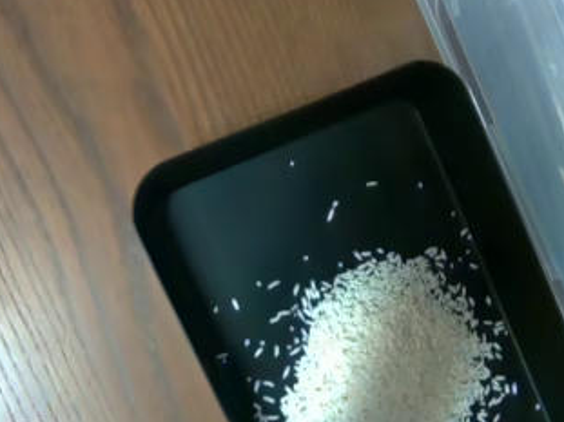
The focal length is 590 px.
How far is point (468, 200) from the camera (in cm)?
34.2
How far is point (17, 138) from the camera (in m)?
0.286
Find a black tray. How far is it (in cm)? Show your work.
Location: (182, 207)
Opposite edges: (225, 415), (544, 279)
Size in the image = √((544 - 225)² + (415 - 279)²) = 347 px
Real size ≈ 19.0 cm
Distance = focal length × real size / size in the image = 590 × 19.0 / 347 = 32.3 cm
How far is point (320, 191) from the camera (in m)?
0.325
